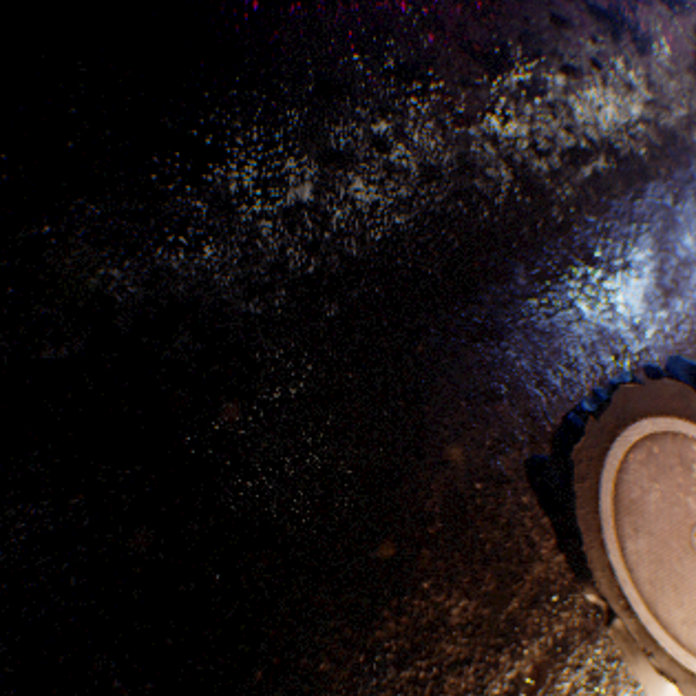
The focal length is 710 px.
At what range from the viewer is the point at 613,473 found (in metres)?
2.58

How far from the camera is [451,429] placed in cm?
233

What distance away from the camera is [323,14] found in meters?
3.11

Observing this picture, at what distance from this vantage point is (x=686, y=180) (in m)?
3.88

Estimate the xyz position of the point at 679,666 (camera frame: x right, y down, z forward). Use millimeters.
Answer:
(1123, 1080, 2267)

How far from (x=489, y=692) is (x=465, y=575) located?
1.13 feet

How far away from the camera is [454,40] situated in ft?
11.4

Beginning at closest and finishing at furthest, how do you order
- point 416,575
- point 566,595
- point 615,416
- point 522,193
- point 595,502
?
point 416,575, point 566,595, point 595,502, point 615,416, point 522,193

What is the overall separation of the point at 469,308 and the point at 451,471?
680mm

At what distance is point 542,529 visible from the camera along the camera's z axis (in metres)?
2.29

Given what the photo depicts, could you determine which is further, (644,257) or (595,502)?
(644,257)

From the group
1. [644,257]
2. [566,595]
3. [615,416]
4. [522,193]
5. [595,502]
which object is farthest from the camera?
[644,257]

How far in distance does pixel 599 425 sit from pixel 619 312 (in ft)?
2.01

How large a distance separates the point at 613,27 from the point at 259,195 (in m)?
2.76

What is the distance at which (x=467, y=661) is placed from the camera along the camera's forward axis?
1.91 metres

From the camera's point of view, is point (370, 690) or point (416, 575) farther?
point (416, 575)

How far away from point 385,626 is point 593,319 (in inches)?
65.3

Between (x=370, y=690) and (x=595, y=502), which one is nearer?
(x=370, y=690)

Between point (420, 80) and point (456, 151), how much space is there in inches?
13.8

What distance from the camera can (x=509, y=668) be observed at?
1.96 metres

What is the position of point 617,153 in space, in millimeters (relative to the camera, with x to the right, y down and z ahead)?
(1276, -871, 3681)

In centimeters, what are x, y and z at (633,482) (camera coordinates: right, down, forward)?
(105, 51, 260)

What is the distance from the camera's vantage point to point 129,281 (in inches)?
80.8
